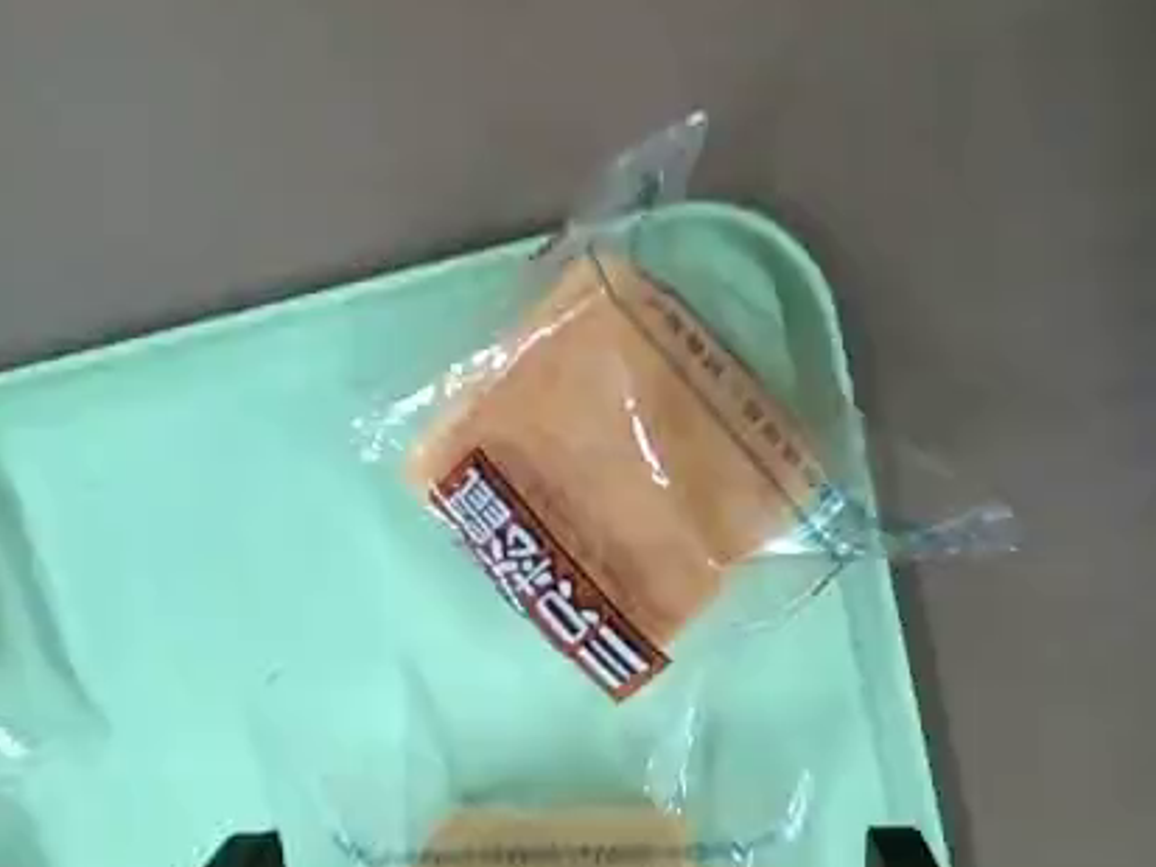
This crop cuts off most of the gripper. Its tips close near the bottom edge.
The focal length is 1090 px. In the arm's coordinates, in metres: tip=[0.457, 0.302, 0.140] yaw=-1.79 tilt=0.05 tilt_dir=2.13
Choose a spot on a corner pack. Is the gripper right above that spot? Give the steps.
Corner pack: pixel (617, 502)
Where the gripper would land: (620, 657)
Offset right in the image: about -0.001 m
Offset up in the image: about 0.035 m
Image right, in the arm's axes = (cos(yaw), sin(yaw)) = (cos(-1.79), sin(-1.79)) = (-0.217, -0.976)
Image up, in the arm's axes = (-sin(yaw), cos(yaw)) = (0.976, -0.217)
Move = offset right * image right + offset up * image up = -0.001 * (-0.217, -0.976) + 0.035 * (0.976, -0.217) = (0.034, -0.007) m
Target = tip + move = (0.457, 0.302) + (0.034, -0.007) = (0.491, 0.295) m
Distance to move = sqrt(0.034^2 + (-0.007)^2) = 0.035 m
Lined up (within 0.02 m)? 0.035 >= 0.02, so no
